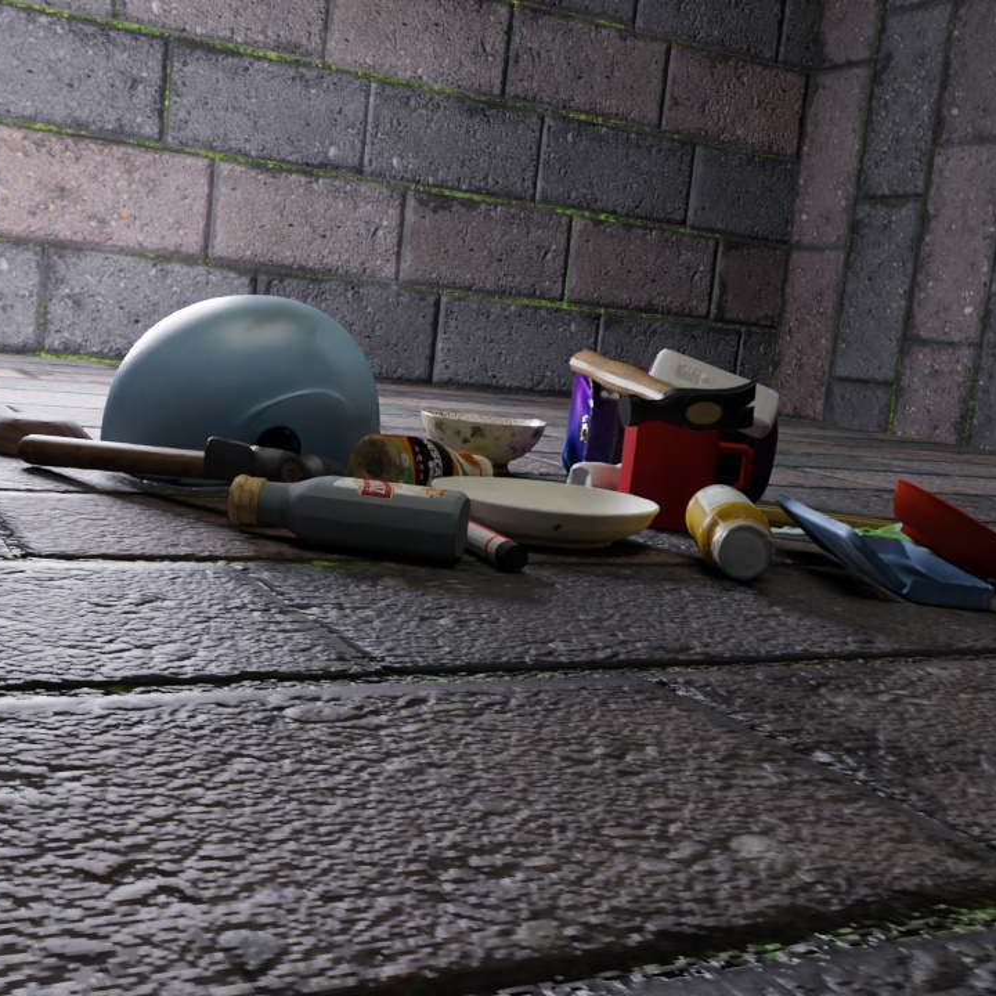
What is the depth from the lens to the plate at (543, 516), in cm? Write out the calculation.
Edge pixels: (429, 484), (658, 510)
True size parallel to the image plane ≈ 18.3 cm
Apparent size = √((658 − 429)² + (510 − 484)²) = 230 px
Focal length ≈ 1270 px
Depth = focal length × true size ÷ apparent size = 1270 × 18.3 ÷ 230 = 101.0 cm
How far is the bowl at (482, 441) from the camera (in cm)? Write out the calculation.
Edge pixels: (420, 416), (544, 430)
True size parallel to the image plane ≈ 14.1 cm
Apparent size = √((544 − 420)² + (430 − 416)²) = 125 px
Depth = focal length × true size ÷ apparent size = 1270 × 14.1 ÷ 125 = 143.3 cm
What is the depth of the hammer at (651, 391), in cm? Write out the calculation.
Edge pixels: (571, 371), (752, 405)
True size parallel to the image plane ≈ 17.2 cm
Apparent size = √((752 − 571)² + (405 − 371)²) = 184 px
Depth = focal length × true size ÷ apparent size = 1270 × 17.2 ÷ 184 = 118.7 cm
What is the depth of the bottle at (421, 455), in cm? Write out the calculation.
Edge pixels: (350, 453), (493, 469)
True size parallel to the image plane ≈ 12.8 cm
Apparent size = √((493 − 350)² + (469 − 453)²) = 144 px
Depth = focal length × true size ÷ apparent size = 1270 × 12.8 ÷ 144 = 112.9 cm
